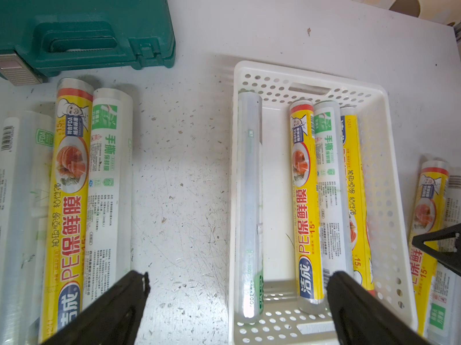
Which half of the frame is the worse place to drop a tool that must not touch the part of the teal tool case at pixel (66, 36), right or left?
Left.
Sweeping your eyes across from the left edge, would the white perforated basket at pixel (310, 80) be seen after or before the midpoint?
After.
